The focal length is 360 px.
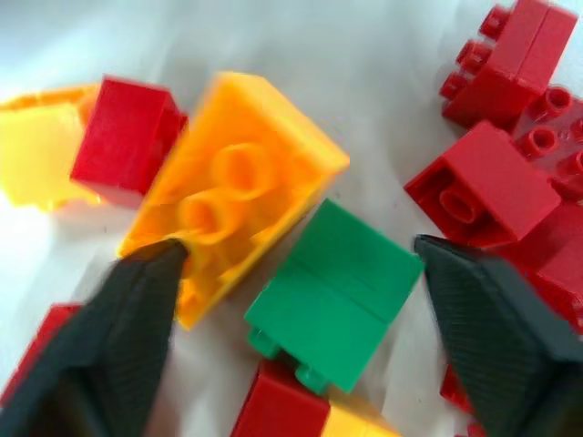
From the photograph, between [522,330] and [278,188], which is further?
[278,188]

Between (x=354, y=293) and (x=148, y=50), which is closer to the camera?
(x=354, y=293)

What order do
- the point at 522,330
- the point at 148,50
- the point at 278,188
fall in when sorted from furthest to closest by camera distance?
1. the point at 148,50
2. the point at 278,188
3. the point at 522,330

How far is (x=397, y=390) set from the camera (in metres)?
0.114

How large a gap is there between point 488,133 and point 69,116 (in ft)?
0.404

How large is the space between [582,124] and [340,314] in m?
0.096

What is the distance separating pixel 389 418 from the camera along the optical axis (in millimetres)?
112

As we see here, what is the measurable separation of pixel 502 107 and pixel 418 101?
0.096ft

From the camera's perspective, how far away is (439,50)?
140mm

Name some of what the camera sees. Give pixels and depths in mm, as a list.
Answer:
- large yellow-orange brick (232, 187): 91 mm

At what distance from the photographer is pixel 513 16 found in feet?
0.363

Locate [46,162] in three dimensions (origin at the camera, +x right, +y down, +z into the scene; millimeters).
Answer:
(-72, -17, 107)

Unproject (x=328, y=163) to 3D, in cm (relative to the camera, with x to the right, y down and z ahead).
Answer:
(1.0, -1.3, 8.5)

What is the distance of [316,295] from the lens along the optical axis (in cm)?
9.5

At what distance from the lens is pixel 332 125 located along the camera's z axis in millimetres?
132

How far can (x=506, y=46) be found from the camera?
10.8 cm

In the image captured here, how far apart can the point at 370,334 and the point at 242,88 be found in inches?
2.75

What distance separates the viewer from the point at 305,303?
95mm
